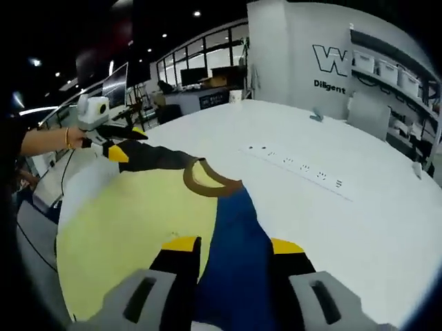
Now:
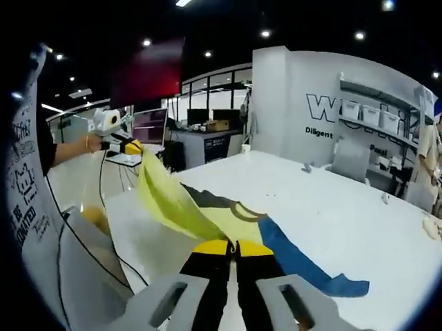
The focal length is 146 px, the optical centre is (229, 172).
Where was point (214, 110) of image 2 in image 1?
[212, 69]
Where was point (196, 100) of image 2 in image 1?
[194, 63]
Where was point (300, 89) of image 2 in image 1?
[305, 41]
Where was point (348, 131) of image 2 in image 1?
[362, 87]
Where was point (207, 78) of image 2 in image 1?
[202, 40]
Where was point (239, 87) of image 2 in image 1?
[238, 43]
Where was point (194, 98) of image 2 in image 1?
[191, 61]
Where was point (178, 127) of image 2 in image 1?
[173, 91]
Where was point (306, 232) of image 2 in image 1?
[319, 223]
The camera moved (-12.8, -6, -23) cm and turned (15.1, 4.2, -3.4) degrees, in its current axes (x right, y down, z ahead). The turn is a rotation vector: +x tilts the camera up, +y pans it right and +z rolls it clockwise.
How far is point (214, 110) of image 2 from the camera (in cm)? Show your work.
In image 1: (212, 69)
Lens distortion: too large to triangulate
Depth by eye ≈ 398.2 cm
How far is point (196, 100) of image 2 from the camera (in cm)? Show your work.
In image 1: (194, 63)
Lens distortion: too large to triangulate
Depth by eye ≈ 466.4 cm
